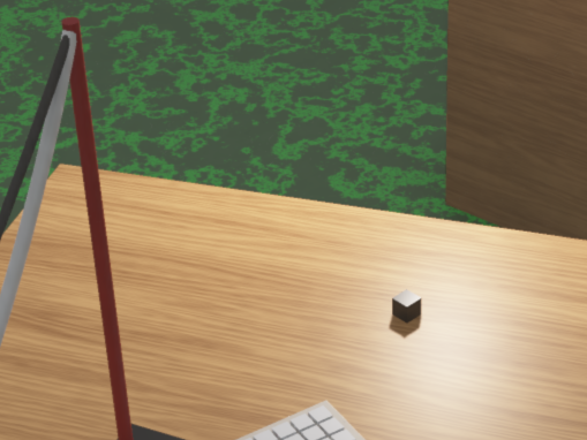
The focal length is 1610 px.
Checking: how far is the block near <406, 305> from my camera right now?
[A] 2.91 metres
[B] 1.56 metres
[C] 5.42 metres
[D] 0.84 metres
B

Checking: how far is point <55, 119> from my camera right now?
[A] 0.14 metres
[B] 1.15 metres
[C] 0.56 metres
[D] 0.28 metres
B

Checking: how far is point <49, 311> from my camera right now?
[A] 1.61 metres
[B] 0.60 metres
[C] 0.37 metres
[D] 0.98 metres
A

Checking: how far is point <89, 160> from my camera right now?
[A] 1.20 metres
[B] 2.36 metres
A

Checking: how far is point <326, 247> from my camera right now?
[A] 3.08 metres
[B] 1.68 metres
B

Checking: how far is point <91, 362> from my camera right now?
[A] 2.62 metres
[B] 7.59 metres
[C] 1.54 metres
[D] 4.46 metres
C

